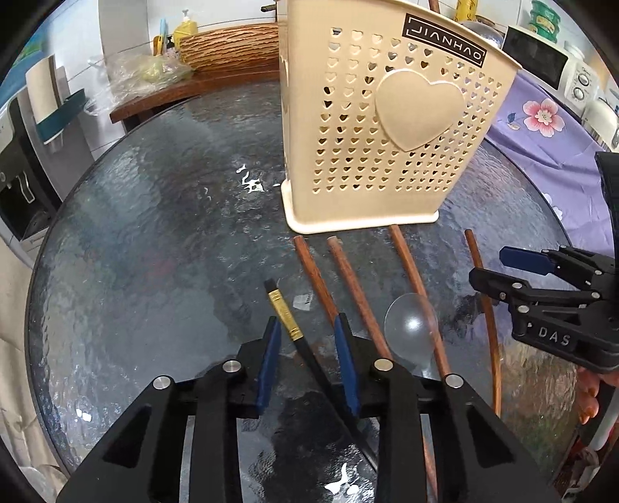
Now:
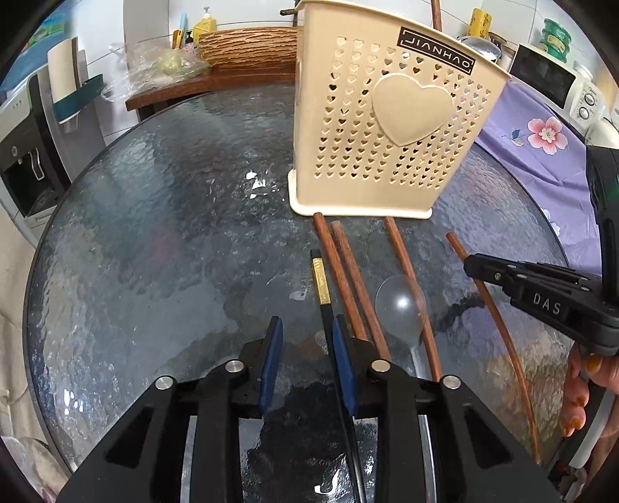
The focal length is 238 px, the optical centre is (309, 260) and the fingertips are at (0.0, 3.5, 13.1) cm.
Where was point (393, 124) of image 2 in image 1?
[399, 127]
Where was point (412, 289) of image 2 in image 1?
[424, 309]
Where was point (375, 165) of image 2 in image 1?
[379, 174]
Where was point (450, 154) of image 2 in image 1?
[458, 154]
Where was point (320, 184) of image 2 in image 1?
[319, 200]
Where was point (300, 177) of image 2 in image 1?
[296, 194]
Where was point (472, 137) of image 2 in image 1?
[482, 134]
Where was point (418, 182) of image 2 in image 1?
[425, 187]
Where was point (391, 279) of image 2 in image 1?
[400, 299]
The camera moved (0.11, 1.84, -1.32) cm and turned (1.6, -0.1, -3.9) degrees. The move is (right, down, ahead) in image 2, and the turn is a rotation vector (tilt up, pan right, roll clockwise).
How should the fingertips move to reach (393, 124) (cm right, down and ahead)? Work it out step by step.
In image 1: (399, 127)
Lens distortion: too large to triangulate
Depth ≈ 12.0 cm
Right of the camera ≈ 5.1 cm
Down from the camera ≈ -8.3 cm
Offset = (right, down, depth) − fingertips = (5.1, -8.3, 12.0) − (0.0, 3.5, 13.1) = (5.1, -11.8, -1.1) cm
Between the fingers? no
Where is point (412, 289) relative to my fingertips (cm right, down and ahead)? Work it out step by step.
In image 1: (424, 309)
Lens distortion: large, but it has little effect on this depth
Corrected for the turn = (424, 309) rotated by (-1.6, 0.1, 3.9) degrees = (421, 324)
Shift in y = 324 − 289 = 35 px
Pixels from centre = 324 − 260 = 64 px
Depth = (focal length × move down − pixels from centre × move ahead) / shift = (238 × 1.84 − 64 × (-1.32)) / 35 = (437.92 − (-84.48)) / 35 = 522.4 / 35 = 14.9 cm
Right of the camera ≈ 7.0 cm
Down from the camera ≈ 2.0 cm
Offset = (right, down, depth) − fingertips = (7.0, 2.0, 14.9) − (0.0, 3.5, 13.1) = (7.0, -1.5, 1.8) cm
Between the fingers? no
